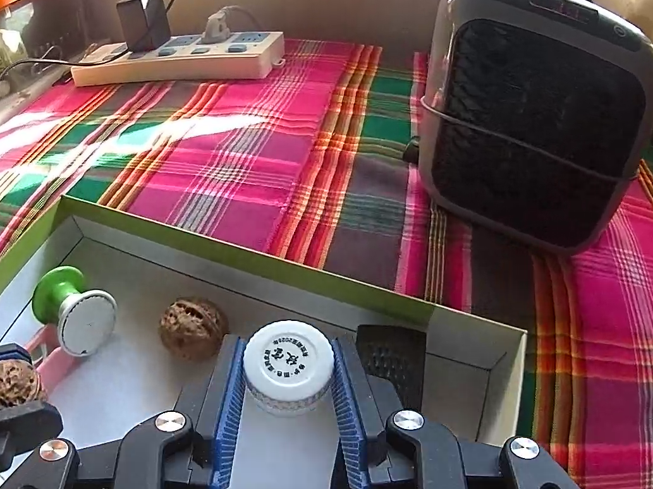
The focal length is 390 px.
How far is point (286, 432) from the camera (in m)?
0.140
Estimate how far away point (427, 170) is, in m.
0.194
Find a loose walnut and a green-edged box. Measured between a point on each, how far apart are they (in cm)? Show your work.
Loose walnut: at (190, 329), depth ≈ 14.8 cm
Green-edged box: at (222, 245), depth ≈ 16.1 cm
Offset across the image ≈ 3.5 cm
Depth offset = 16.1 − 14.8 = 1.3 cm
Straight-line distance = √(offset across the image² + depth offset²) = √(3.5² + 1.3²) = 3.7 cm
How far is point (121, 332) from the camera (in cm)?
17.5
